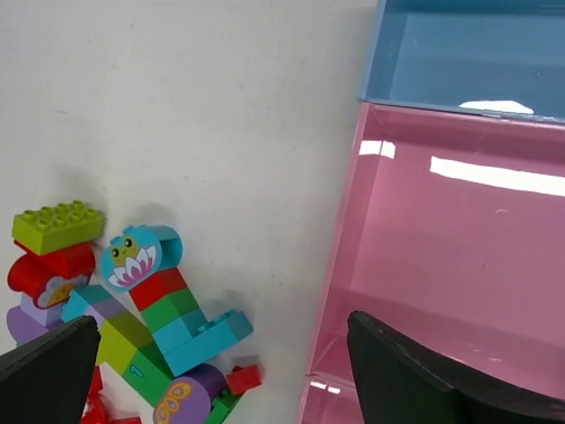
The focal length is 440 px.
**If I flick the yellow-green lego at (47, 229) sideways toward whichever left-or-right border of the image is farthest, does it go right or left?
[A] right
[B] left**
[A] right

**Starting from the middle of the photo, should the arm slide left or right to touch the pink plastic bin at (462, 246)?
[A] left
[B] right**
[B] right

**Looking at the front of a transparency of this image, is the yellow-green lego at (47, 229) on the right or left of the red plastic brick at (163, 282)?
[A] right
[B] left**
[B] left

